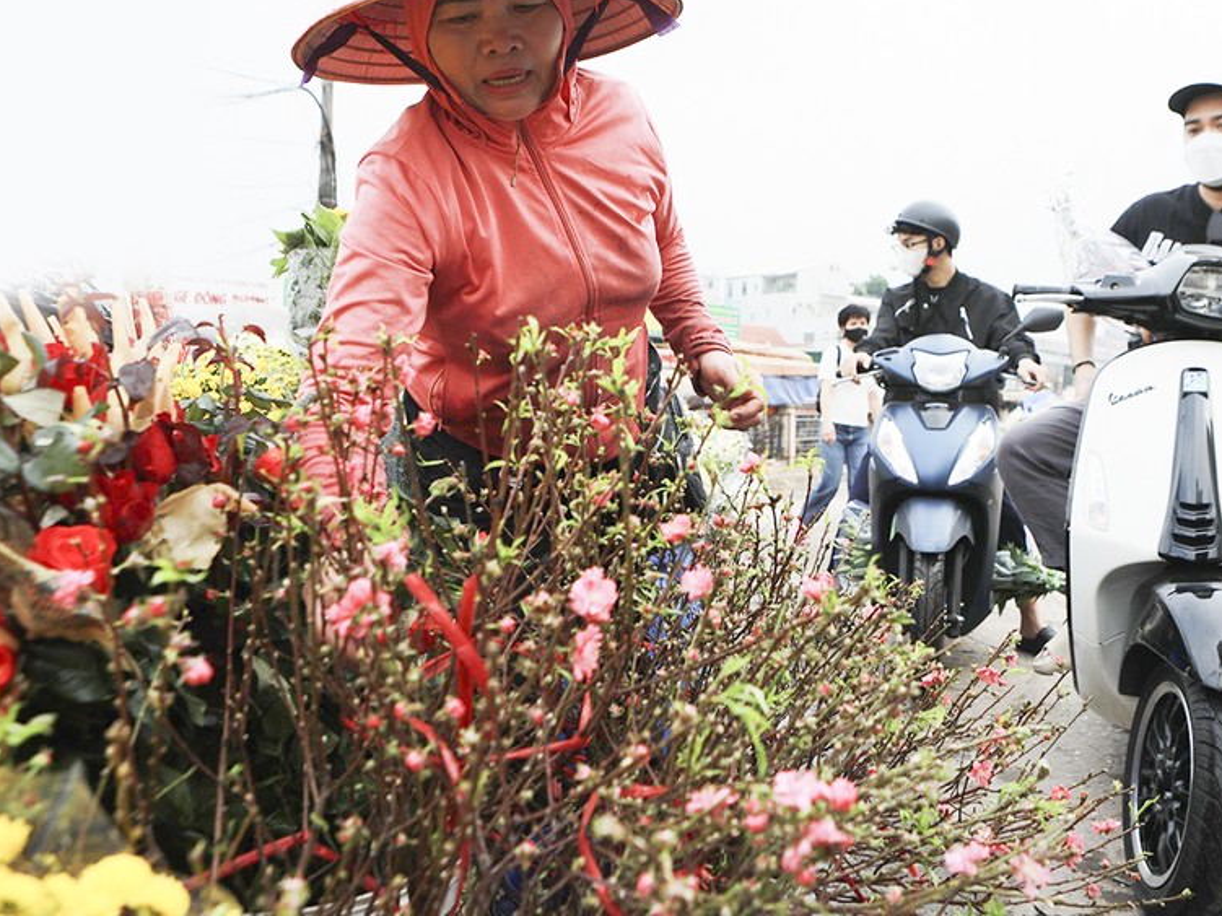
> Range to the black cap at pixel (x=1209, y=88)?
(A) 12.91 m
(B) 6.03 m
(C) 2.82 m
C
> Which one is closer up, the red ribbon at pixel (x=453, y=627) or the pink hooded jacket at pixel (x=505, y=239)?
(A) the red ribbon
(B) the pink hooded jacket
A
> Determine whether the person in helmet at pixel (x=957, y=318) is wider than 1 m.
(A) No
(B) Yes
A
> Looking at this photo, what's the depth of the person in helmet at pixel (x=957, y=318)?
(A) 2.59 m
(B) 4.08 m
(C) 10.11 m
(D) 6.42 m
B
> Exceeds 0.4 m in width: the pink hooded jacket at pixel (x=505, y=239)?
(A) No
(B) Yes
B
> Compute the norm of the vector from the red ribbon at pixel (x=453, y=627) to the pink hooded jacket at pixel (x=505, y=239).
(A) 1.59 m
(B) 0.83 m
B
